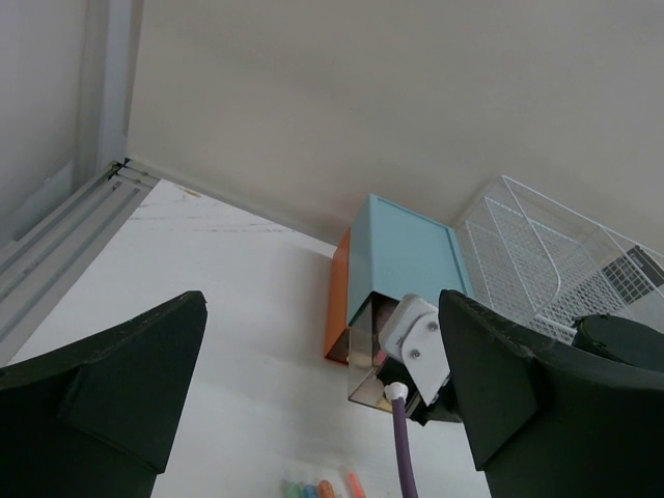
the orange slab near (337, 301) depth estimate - 590 mm
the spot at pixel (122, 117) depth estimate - 691 mm
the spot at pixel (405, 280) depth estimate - 516 mm
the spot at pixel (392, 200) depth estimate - 735 mm
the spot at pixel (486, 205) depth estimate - 702 mm
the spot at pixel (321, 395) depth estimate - 513 mm
